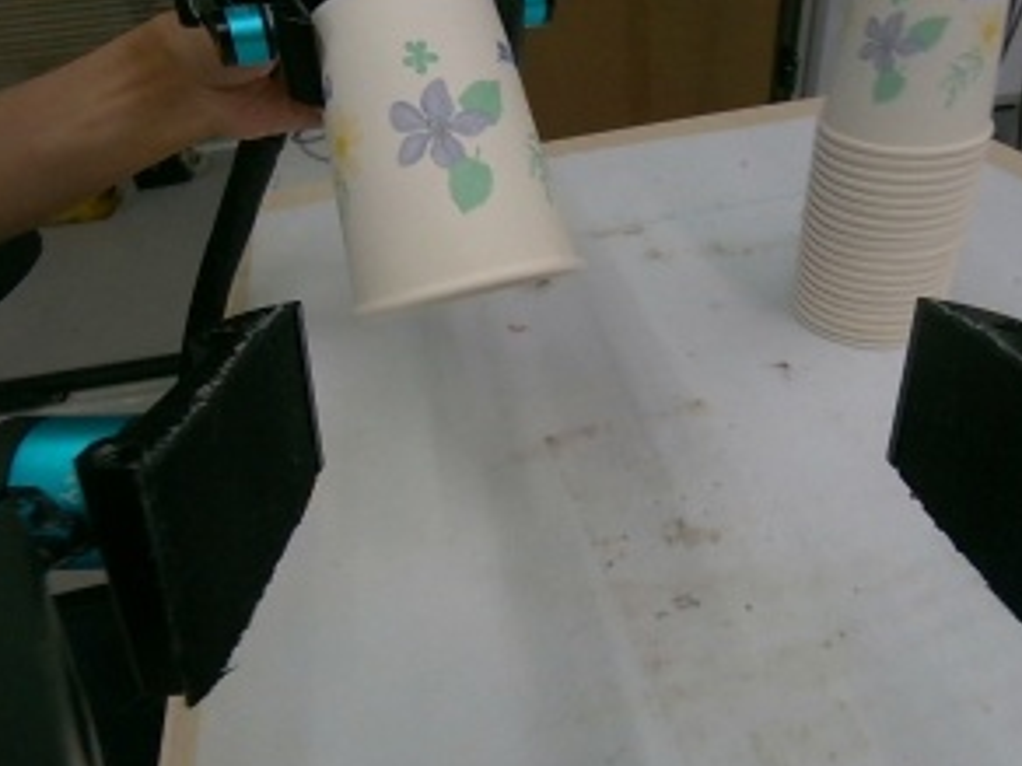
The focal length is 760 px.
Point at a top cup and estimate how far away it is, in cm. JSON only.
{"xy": [908, 99], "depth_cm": 29.5}
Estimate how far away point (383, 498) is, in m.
0.31
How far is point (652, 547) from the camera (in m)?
0.28
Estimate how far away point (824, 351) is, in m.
0.37
